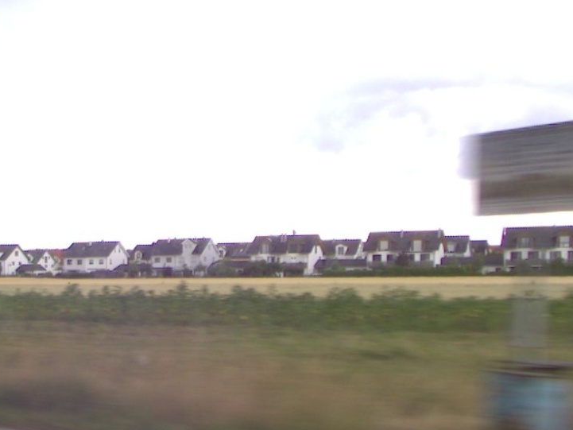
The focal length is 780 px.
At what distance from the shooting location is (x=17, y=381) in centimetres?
897

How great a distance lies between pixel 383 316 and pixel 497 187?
1909 centimetres

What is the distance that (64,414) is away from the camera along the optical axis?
322 inches

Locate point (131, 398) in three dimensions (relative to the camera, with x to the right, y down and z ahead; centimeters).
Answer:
(-166, 191, 822)

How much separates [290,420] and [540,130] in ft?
10.7

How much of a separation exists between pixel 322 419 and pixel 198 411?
4.21ft

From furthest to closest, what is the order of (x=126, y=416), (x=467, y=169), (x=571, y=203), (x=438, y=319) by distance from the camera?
(x=438, y=319)
(x=126, y=416)
(x=467, y=169)
(x=571, y=203)

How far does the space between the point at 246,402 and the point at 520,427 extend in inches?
101

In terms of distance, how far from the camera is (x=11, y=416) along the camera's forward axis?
26.9ft

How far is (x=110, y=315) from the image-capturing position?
92.8 ft

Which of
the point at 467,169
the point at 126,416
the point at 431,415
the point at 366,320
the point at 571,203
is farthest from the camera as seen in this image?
the point at 366,320

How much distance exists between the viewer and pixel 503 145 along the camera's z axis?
7.36m

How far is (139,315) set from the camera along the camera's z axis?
1145 inches

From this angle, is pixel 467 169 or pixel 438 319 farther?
pixel 438 319

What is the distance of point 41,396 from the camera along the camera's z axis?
8.61m

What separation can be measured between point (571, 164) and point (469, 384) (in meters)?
4.66

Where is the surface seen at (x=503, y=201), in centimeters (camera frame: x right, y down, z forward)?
(180, -9, 729)

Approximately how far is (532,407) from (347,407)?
163 cm

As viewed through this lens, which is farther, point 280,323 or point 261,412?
point 280,323

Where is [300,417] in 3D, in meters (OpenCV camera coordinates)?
(0.13, 1.83, 7.40)

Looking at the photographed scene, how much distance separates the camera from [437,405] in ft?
29.1

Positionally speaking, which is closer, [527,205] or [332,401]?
[527,205]

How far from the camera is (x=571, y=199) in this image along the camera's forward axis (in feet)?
22.8
